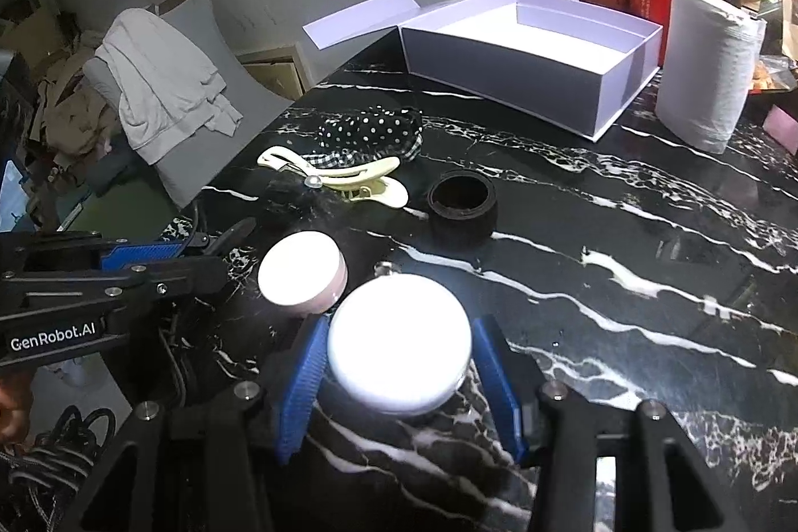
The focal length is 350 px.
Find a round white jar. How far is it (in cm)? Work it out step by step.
Location: (399, 349)
Endpoints: (328, 334), (471, 353)
Span in pixels = √((471 − 328)² + (353 − 334)²) = 144 px
Real span ≈ 4.6 cm
Depth = focal length × real span / span in pixels = 350 × 4.6 / 144 = 11.2 cm
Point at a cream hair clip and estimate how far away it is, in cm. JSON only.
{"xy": [340, 178], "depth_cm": 23.1}
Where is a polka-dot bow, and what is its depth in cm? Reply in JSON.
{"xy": [371, 133], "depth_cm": 23.1}
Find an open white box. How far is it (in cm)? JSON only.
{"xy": [522, 64], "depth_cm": 25.0}
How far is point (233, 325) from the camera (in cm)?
19.7
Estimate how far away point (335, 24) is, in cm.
50.9
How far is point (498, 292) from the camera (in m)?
0.18
